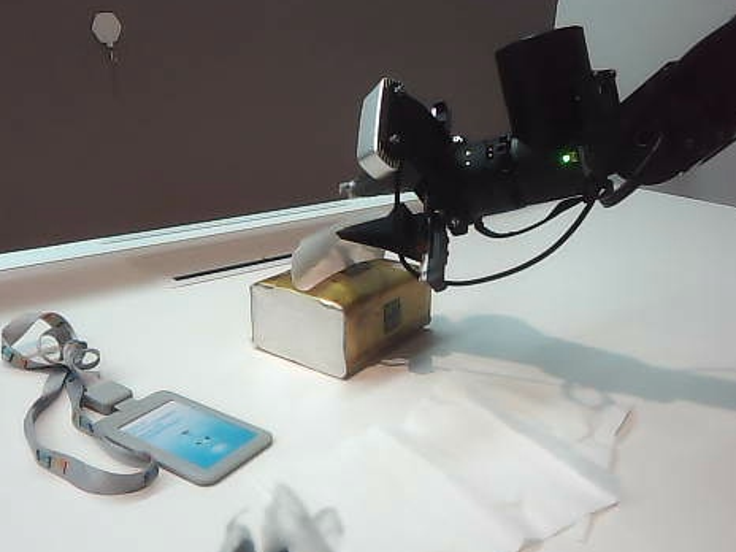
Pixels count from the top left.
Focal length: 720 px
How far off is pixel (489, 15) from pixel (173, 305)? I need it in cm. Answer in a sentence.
Between pixel (173, 305) and pixel (489, 15), the distance is 71.4 cm.
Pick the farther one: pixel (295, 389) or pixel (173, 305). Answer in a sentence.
Of pixel (295, 389) and pixel (173, 305), the one sitting further away is pixel (173, 305).
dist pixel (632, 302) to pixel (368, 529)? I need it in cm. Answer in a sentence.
From pixel (632, 302) to pixel (368, 529) it is 45.7 cm.
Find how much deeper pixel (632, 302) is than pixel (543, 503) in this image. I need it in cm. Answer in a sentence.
How much farther pixel (632, 302) is than pixel (543, 503) from the camera: 32.3 cm.
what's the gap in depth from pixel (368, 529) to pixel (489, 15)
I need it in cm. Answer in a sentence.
Taking pixel (368, 529) as the reference, pixel (489, 15) is farther away by 72.0 cm.
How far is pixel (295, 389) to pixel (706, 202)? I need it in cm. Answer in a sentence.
From pixel (295, 389) to pixel (706, 202) it is 92.1 cm.
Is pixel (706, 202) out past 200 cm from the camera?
Nope
